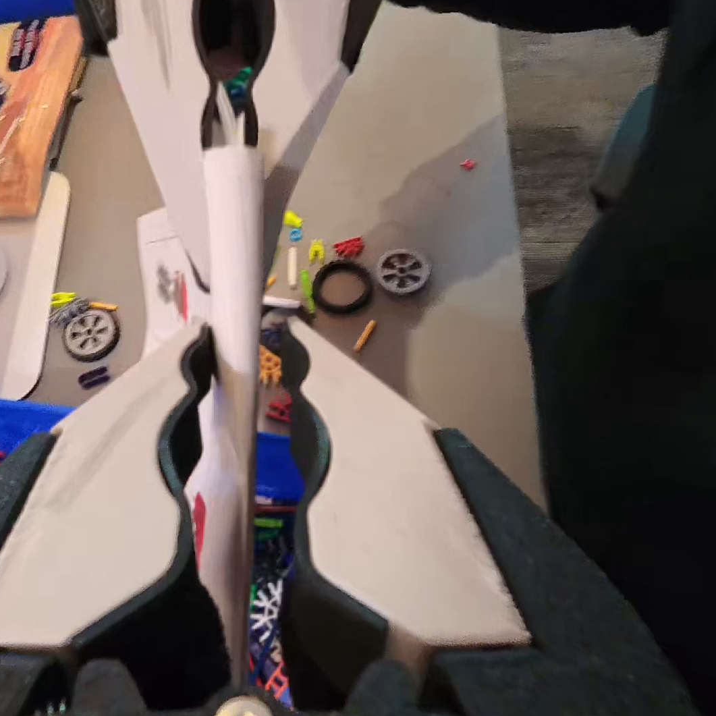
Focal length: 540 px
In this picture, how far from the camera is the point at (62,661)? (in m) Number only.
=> 0.055
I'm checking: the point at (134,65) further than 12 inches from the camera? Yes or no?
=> no
